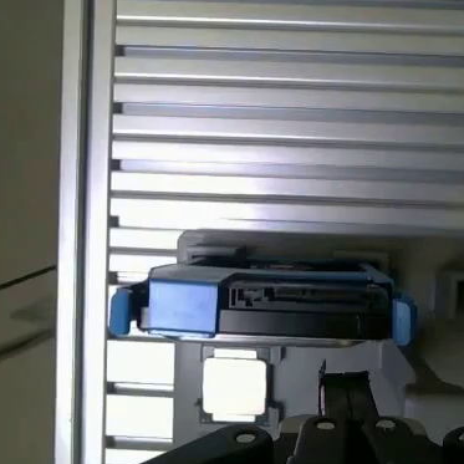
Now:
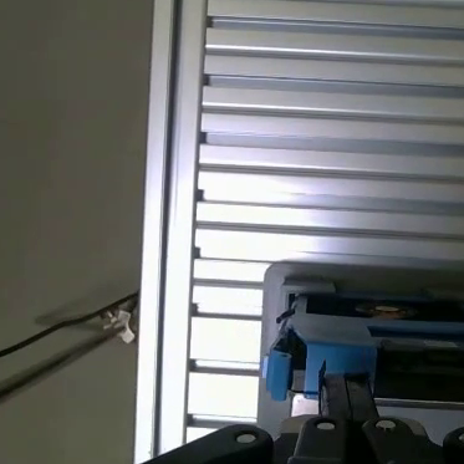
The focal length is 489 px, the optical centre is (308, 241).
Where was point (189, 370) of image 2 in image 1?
[109, 338]
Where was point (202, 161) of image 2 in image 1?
[115, 130]
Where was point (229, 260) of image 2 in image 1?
[144, 229]
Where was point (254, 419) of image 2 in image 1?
[173, 386]
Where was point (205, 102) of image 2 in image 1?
[118, 73]
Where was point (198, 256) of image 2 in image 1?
[114, 225]
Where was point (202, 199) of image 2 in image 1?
[116, 169]
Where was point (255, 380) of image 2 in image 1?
[174, 347]
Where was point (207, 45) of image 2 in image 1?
[118, 16]
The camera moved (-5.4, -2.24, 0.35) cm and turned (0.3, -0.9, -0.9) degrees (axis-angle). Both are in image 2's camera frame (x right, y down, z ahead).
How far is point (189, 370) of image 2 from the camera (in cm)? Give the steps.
Match in image 1: (109, 338)
Lens distortion: small
Without the rotation = (109, 338) rotated by (-0.3, 0.9, 0.9) degrees = (116, 337)
Shift in x = 116 - 189 = -73 px
Pixels from centre = 116 - 308 = -192 px
Depth = (focal length × move right - pixels from centre × move ahead) / shift = (489 × (-5.4) - (-192) × 0.35) / (-73) = (-2640.6 - (-67.2)) / (-73) = -2573.4 / (-73) = 35.3 cm
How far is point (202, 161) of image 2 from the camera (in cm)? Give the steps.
Match in image 1: (115, 130)
Lens distortion: small
Without the rotation = (115, 130) rotated by (-0.3, 0.9, 0.9) degrees = (126, 130)
Shift in x = 126 - 202 = -76 px
Pixels from centre = 126 - 308 = -182 px
Depth = (focal length × move right - pixels from centre × move ahead) / shift = (489 × (-5.4) - (-182) × 0.35) / (-76) = (-2640.6 - (-63.7)) / (-76) = -2576.9 / (-76) = 33.9 cm
